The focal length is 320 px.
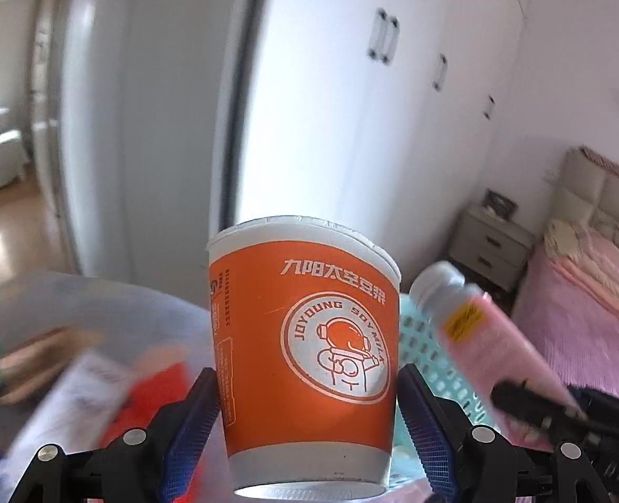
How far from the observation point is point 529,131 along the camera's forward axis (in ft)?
5.413

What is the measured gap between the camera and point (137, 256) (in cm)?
98.6

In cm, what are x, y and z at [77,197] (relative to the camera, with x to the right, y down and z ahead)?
(-69.6, -18.8, 78.1)

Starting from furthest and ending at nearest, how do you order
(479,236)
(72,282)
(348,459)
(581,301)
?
(479,236)
(581,301)
(72,282)
(348,459)

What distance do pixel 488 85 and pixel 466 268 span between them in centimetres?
117.1

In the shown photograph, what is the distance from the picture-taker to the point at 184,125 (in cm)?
55.2

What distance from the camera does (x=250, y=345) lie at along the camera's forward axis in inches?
3.63

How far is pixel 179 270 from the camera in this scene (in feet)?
2.438

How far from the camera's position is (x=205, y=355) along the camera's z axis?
0.882 ft

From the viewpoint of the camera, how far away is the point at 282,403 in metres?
0.082

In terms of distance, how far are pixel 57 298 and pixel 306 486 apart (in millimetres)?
344

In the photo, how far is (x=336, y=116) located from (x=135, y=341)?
0.559 meters

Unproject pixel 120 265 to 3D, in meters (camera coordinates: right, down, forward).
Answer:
(-0.674, 0.031, 1.010)

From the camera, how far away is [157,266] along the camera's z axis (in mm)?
857

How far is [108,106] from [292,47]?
24.77 inches

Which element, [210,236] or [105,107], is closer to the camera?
[210,236]

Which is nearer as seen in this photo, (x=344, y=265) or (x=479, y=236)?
(x=344, y=265)

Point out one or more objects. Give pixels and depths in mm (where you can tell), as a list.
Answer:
- white carton [70,411]: 153 mm
- nightstand [489,243]: 1800 mm
- orange paper soy-milk cup [306,358]: 87 mm
- basket [416,348]: 452 mm
- pink bed [594,322]
- crumpled red bag [149,405]
